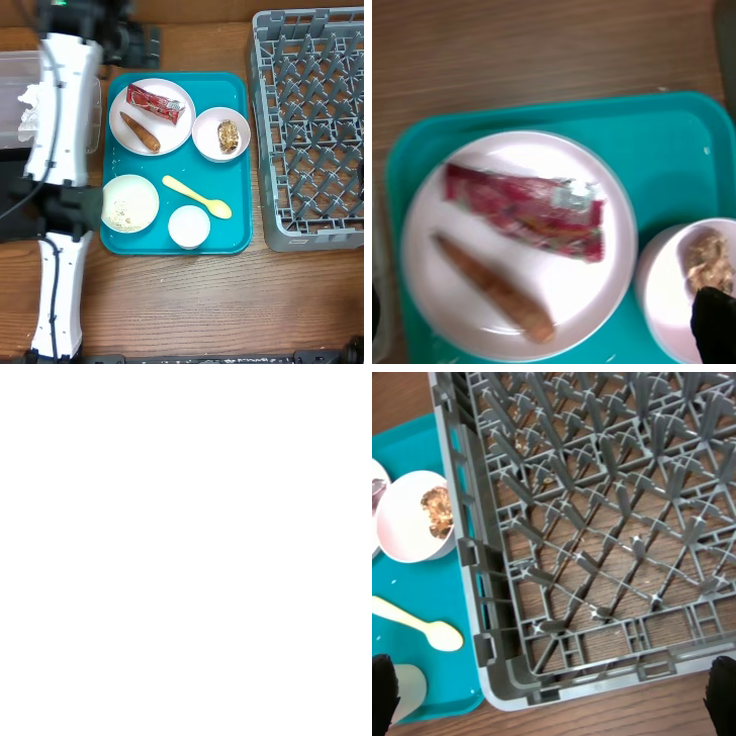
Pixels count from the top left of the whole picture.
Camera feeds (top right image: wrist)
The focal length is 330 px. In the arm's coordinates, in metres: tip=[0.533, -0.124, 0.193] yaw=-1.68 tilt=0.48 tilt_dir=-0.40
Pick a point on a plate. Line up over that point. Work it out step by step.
Plate: pixel (561, 285)
Where the gripper would land: (504, 224)
Gap right in the picture ≈ 0.050 m
Gap up in the picture ≈ -0.056 m
Picture right, in the arm's axes = (cos(yaw), sin(yaw)) = (cos(-1.68), sin(-1.68)) = (-0.109, -0.994)
Picture up, in the arm's axes = (-sin(yaw), cos(yaw)) = (0.994, -0.109)
Move = gap right × picture right + gap up × picture up = 0.050 × (-0.109, -0.994) + (-0.056) × (0.994, -0.109) = (-0.061, -0.044) m
Goal = tip + move = (0.533, -0.124) + (-0.061, -0.044) = (0.472, -0.168) m
Distance to move = √((-0.061)² + (-0.044)²) = 0.075 m
Lined up to begin with (within 0.02 m)? 0.075 ≥ 0.02, so no
